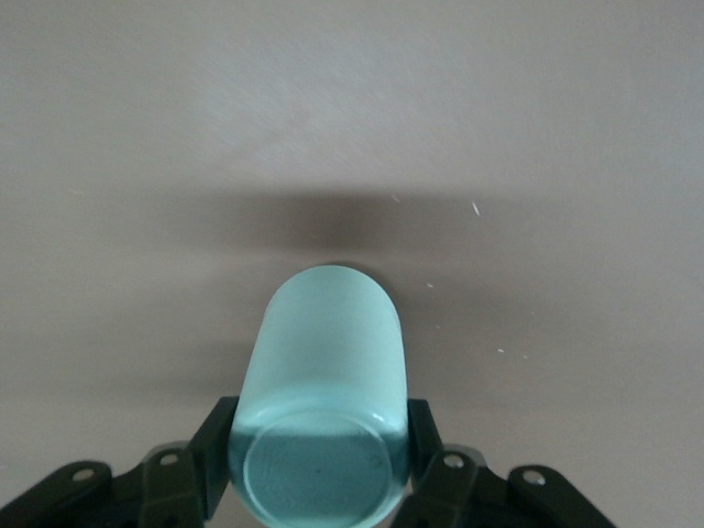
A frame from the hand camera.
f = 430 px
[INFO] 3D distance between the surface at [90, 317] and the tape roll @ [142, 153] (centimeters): No tape roll visible
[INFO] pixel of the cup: [327, 352]
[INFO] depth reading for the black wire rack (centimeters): Not in the image
